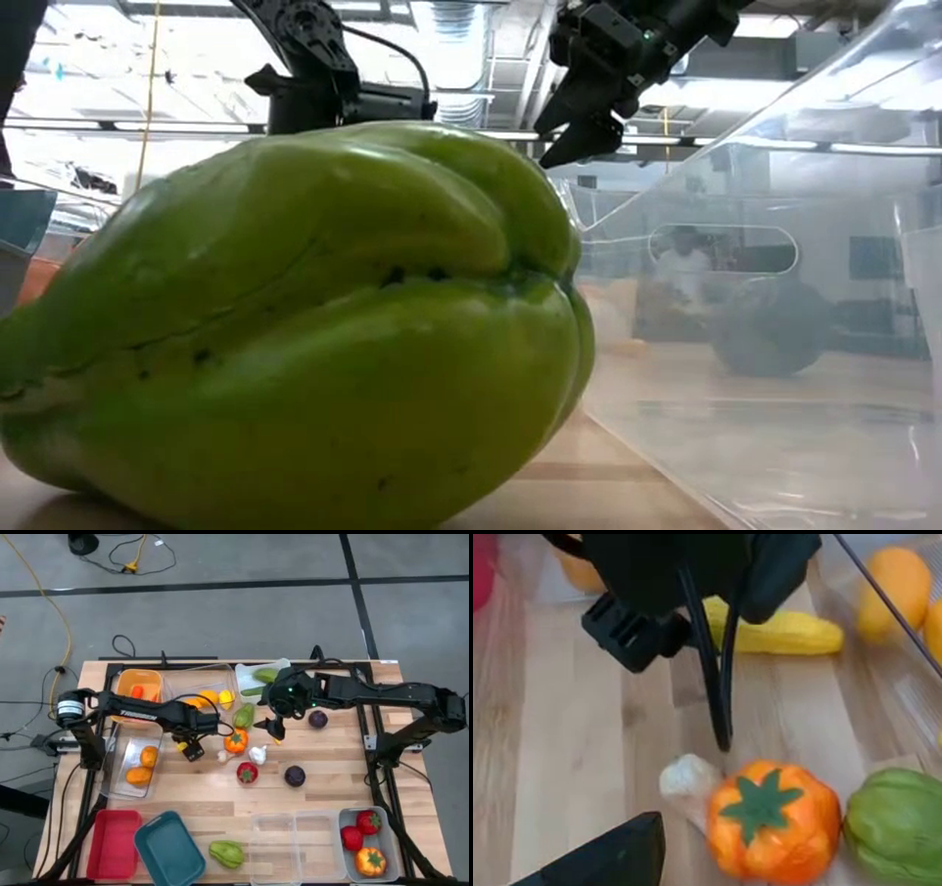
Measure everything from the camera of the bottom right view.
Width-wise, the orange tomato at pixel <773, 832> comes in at 7.6 centimeters.
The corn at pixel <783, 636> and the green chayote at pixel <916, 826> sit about 18.3 centimeters from each other.
